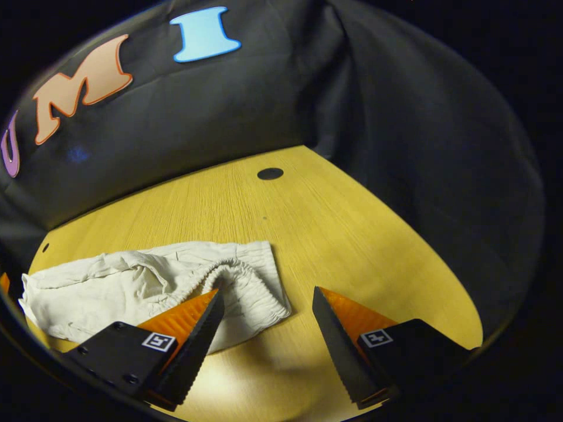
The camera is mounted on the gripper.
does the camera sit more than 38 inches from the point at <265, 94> No
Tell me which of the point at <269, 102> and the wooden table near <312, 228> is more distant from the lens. The point at <269, 102>
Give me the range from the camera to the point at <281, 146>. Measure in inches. Roughly 20.3 inches
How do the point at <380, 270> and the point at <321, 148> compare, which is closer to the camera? The point at <380, 270>
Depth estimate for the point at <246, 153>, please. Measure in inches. Roughly 19.4 inches
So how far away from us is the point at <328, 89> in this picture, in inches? Roughly 17.4 inches
